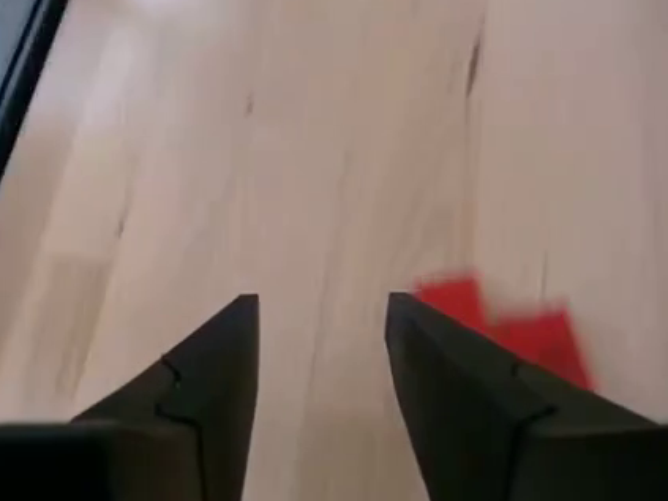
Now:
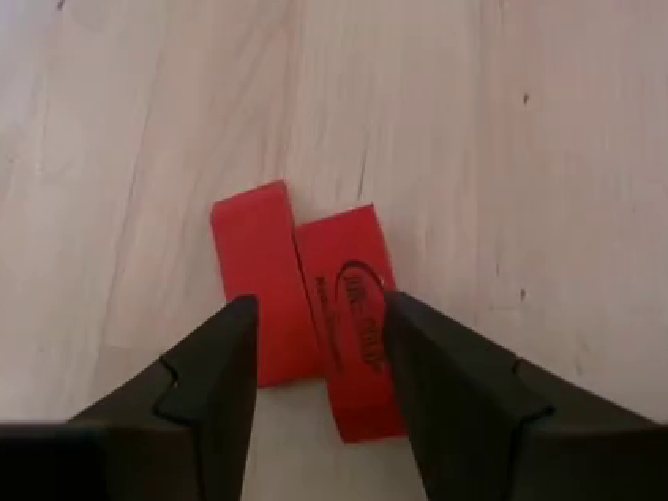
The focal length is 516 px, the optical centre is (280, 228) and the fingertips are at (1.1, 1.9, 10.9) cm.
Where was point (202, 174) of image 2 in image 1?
[394, 263]
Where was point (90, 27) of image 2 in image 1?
[278, 131]
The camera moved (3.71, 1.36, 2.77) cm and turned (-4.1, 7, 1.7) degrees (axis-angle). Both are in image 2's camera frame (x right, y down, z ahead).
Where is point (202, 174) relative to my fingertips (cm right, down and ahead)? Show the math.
In image 1: (394, 263)
Lens distortion: small
Corrected for the turn = (394, 263) rotated by (4.1, -7, -1.7) degrees = (330, 223)
Parallax in x = 330 - 202 = 128 px
Pixels from centre = 330 - 280 = 50 px
Depth = (focal length * move right - pixels from centre * move ahead) / parallax = (516 * 3.71 - 50 * 2.77) / 128 = (1914.36 - 138.5) / 128 = 1775.86 / 128 = 13.9 cm
Right of the camera = (x - centre x) * depth / focal length = (202 - 280) * 13.9 / 516 = -2.1 cm
Down from the camera = (y - centre y) * depth / focal length = (174 - 228) * 13.9 / 516 = -1.5 cm
From the fingertips = (right, down, depth) - fingertips = (-2.1, -1.5, 13.9) - (1.1, 1.9, 10.9) = (-3.2, -3.4, 3.0) cm
Would closing now pinch that exact spot? no
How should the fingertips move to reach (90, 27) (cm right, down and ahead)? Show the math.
In image 1: (278, 131)
Lens distortion: small
Corrected for the turn = (278, 131) rotated by (4.1, -7, -1.7) degrees = (211, 92)
Parallax in x = 211 - 90 = 121 px
Pixels from centre = 211 - 280 = -69 px
Depth = (focal length * move right - pixels from centre * move ahead) / parallax = (516 * 3.71 - (-69) * 2.77) / 121 = (1914.36 - (-191.13)) / 121 = 2105.49 / 121 = 17.4 cm
Right of the camera = (x - centre x) * depth / focal length = (90 - 280) * 17.4 / 516 = -6.4 cm
Down from the camera = (y - centre y) * depth / focal length = (27 - 228) * 17.4 / 516 = -6.8 cm
From the fingertips = (right, down, depth) - fingertips = (-6.4, -6.8, 17.4) - (1.1, 1.9, 10.9) = (-7.5, -8.7, 6.5) cm
Would closing now pinch that exact spot? no
